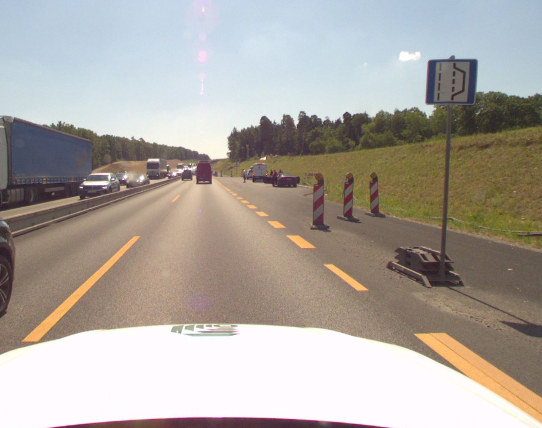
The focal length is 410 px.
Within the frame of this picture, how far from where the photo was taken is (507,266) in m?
7.37

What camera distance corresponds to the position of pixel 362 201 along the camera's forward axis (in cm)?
2099

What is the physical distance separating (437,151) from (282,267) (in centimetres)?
2114

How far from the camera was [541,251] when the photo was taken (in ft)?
29.6

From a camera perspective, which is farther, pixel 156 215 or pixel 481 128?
pixel 481 128

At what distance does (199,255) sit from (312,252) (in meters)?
2.11

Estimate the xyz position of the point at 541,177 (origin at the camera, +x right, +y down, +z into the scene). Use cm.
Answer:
(894, -131, 1569)

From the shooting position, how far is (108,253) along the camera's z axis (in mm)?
7553

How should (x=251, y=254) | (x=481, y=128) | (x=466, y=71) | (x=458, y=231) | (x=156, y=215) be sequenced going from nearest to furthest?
(x=466, y=71)
(x=251, y=254)
(x=458, y=231)
(x=156, y=215)
(x=481, y=128)

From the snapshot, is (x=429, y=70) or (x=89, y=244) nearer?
(x=429, y=70)

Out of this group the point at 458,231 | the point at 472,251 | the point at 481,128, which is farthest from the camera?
the point at 481,128

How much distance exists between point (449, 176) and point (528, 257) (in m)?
13.4

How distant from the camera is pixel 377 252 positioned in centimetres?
820

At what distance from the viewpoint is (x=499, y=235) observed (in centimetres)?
1177

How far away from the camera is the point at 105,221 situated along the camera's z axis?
1240cm

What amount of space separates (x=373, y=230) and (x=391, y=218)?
319 centimetres

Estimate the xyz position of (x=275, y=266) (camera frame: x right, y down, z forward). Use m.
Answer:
(0.02, 0.83, 6.78)

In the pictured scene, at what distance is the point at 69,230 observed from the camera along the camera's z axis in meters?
10.4

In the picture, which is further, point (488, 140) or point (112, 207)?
point (488, 140)

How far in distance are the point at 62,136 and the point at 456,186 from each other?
20.8m

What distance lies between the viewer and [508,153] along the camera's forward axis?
19.2 metres

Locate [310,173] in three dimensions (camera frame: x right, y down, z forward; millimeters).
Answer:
(4234, -4752, 48970)

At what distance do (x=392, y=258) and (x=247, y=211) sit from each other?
354 inches
